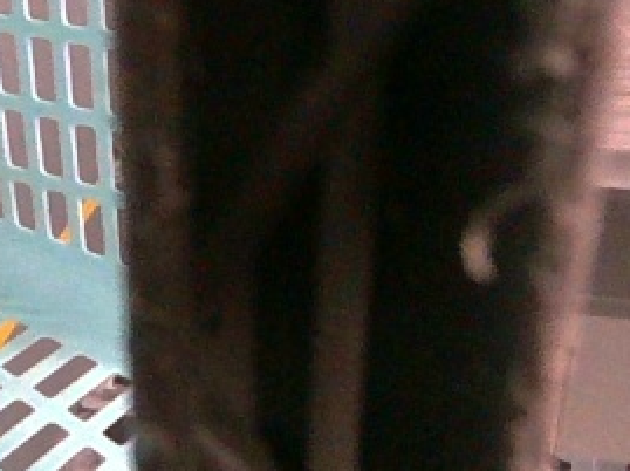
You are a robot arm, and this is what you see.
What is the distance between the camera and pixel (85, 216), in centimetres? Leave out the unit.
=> 29.7
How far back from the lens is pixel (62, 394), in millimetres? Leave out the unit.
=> 287
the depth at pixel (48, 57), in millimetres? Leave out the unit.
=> 279
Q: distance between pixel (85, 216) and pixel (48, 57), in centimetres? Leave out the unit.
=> 5.3
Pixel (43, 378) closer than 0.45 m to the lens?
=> yes
